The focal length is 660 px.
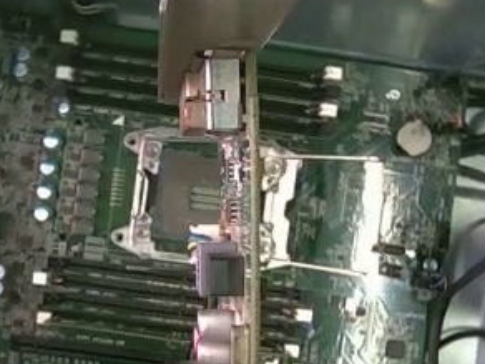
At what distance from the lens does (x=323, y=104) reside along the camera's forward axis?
372 millimetres

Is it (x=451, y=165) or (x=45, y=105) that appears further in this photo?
(x=451, y=165)

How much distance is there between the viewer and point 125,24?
375 millimetres

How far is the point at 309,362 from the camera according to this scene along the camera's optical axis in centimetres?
37.7

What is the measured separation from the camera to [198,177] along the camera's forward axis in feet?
1.231

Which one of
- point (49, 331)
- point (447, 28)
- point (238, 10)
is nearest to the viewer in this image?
point (238, 10)

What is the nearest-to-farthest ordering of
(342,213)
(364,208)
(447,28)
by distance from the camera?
(447,28), (364,208), (342,213)

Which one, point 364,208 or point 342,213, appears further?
point 342,213

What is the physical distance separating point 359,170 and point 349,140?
18mm

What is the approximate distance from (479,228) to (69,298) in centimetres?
24.4

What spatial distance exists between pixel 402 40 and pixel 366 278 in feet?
0.436

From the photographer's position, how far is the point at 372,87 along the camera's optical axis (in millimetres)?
392

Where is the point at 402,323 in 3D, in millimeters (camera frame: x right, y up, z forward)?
(93, -83, 386)

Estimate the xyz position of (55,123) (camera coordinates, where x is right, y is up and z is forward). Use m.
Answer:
(-0.107, 0.033, 0.371)

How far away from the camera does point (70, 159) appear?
0.370 metres

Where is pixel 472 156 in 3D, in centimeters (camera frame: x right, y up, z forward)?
(13.7, 1.4, 41.0)

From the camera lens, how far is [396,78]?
0.394 m

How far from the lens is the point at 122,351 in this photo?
36.3 centimetres

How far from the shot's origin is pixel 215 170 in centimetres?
37.6

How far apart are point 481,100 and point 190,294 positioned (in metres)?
0.208

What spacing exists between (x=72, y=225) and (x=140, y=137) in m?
0.064

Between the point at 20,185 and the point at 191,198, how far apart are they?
9.8 cm

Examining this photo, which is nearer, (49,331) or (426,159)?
(49,331)
